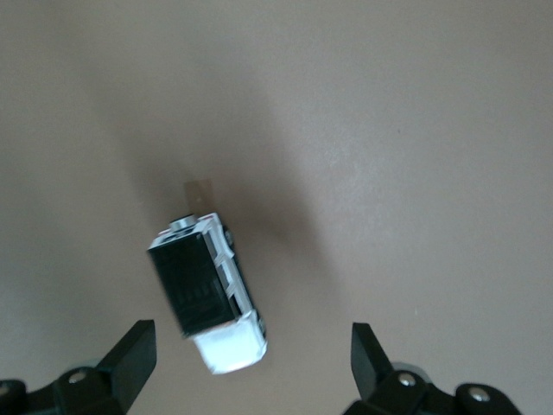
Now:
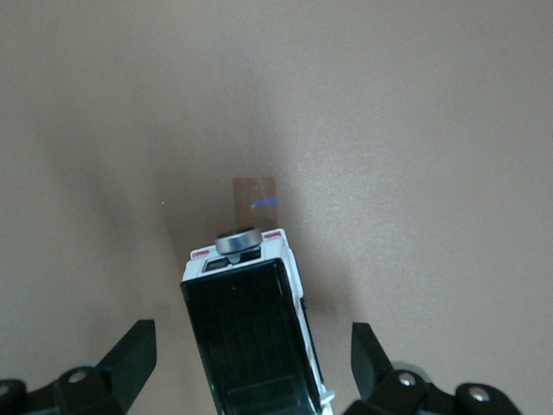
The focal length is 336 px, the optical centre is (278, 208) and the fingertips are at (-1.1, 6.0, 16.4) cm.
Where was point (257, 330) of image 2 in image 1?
[192, 273]
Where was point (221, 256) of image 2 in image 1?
[173, 233]
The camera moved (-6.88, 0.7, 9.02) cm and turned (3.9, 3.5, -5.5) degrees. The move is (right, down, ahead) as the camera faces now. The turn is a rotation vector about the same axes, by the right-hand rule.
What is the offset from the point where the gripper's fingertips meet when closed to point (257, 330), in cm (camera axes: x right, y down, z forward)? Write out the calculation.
Match in image 1: (192, 273)
Lens distortion: small
Corrected for the turn = (192, 273) rotated by (-3.9, -3.5, 5.5) degrees = (161, 289)
Disparity in x = 161 - 257 = -96 px
Pixels from centre = 161 - 278 = -117 px
Depth = (focal length × move right - pixels from centre × move ahead) / disparity = (336 × (-6.88) - (-117) × 9.02) / (-96) = (-2311.68 - (-1055.34)) / (-96) = -1256.34 / (-96) = 13.1 cm
Right of the camera = (x - centre x) × depth / focal length = (257 - 278) × 13.1 / 336 = -0.8 cm
Down from the camera = (y - centre y) × depth / focal length = (330 - 208) × 13.1 / 336 = 4.8 cm
From the fingertips = (right, down, depth) - fingertips = (-0.8, 4.8, 13.1) - (-1.1, 6.0, 16.4) = (0.3, -1.2, -3.3) cm
Would closing now pinch that exact spot? maybe
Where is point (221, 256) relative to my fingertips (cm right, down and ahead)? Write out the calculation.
Match in image 1: (173, 233)
Lens distortion: small
Corrected for the turn = (173, 233) rotated by (-3.9, -3.5, 5.5) degrees = (146, 245)
Disparity in x = 146 - 221 = -75 px
Pixels from centre = 146 - 278 = -132 px
Depth = (focal length × move right - pixels from centre × move ahead) / disparity = (336 × (-6.88) - (-132) × 9.02) / (-75) = (-2311.68 - (-1190.64)) / (-75) = -1121.04 / (-75) = 14.9 cm
Right of the camera = (x - centre x) × depth / focal length = (221 - 278) × 14.9 / 336 = -2.5 cm
Down from the camera = (y - centre y) × depth / focal length = (256 - 208) × 14.9 / 336 = 2.1 cm
From the fingertips = (right, down, depth) - fingertips = (-2.5, 2.1, 14.9) - (-1.1, 6.0, 16.4) = (-1.4, -3.9, -1.5) cm
Would closing now pinch that exact spot? no
